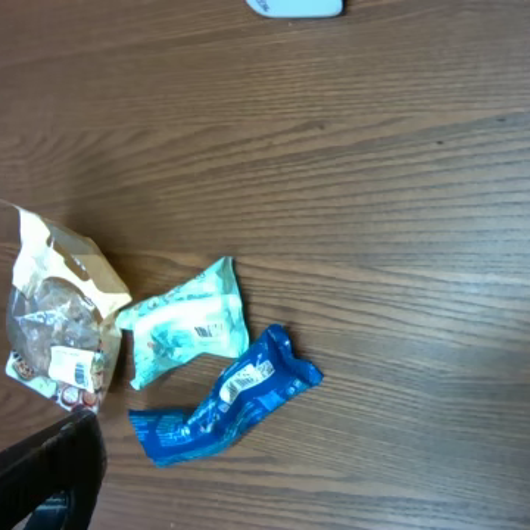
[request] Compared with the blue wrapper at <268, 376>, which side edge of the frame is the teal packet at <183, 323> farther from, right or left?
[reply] Right.
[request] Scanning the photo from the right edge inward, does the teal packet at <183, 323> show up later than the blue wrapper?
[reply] Yes.
